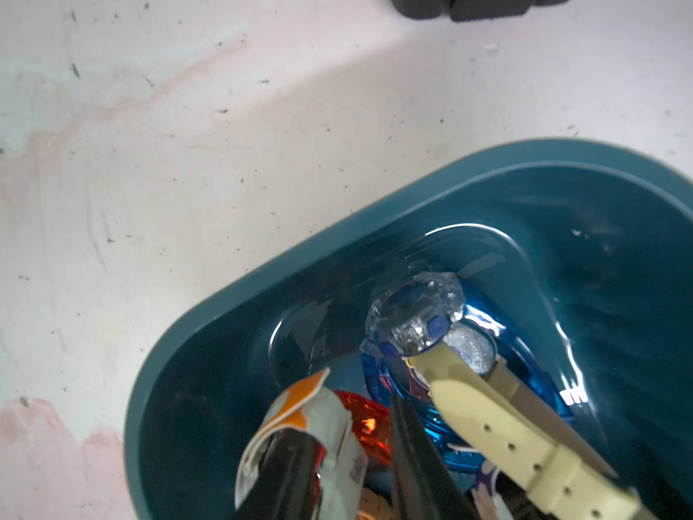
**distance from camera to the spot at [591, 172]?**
2.4 inches

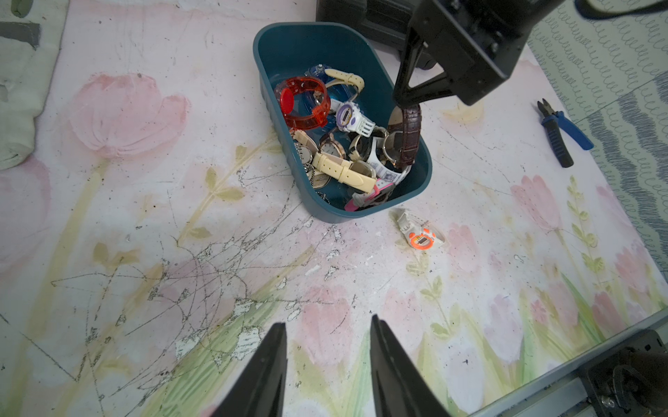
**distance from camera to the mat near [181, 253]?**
9.1 inches

